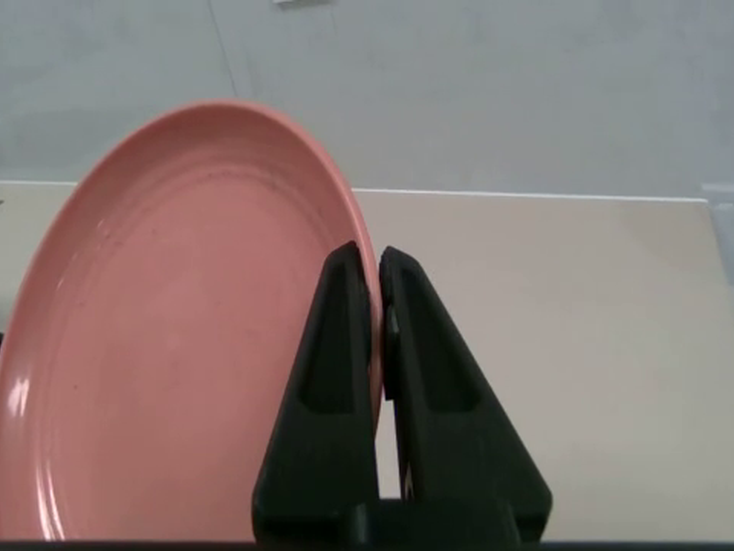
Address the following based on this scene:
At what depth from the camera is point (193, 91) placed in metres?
0.77

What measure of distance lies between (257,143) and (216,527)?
114 mm

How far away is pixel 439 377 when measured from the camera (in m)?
0.09

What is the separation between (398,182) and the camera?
2.441 ft

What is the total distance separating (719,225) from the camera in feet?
2.04

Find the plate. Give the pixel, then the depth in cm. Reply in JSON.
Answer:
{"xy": [170, 320], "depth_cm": 16.8}

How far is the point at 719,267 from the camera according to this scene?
1.679 feet

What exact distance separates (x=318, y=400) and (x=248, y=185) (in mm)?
98

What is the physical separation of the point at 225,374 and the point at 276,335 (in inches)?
0.87

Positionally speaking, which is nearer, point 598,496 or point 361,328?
point 361,328

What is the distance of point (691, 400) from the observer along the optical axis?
39.7 centimetres

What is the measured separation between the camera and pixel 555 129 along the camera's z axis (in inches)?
24.41

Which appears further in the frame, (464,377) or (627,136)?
(627,136)

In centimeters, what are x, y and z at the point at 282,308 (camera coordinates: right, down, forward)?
(-2.5, 1.0, 14.6)

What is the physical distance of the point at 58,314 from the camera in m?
0.19

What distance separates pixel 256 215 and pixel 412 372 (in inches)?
3.56

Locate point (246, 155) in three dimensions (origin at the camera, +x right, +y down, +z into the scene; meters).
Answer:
(-0.039, -0.039, 0.161)

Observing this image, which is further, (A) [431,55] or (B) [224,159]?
(A) [431,55]
